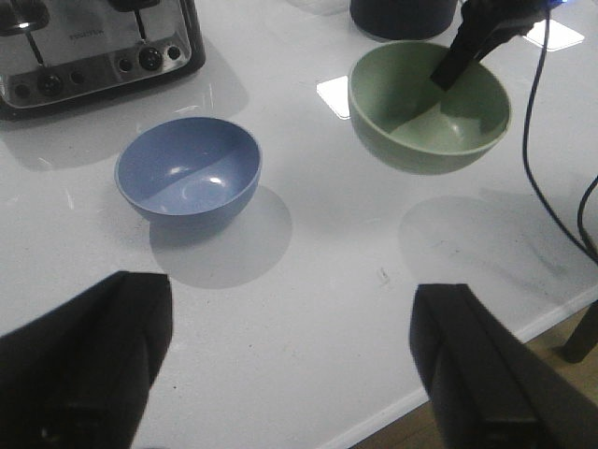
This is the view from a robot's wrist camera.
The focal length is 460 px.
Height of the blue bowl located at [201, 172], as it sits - 6 cm.
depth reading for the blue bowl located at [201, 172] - 49 cm.
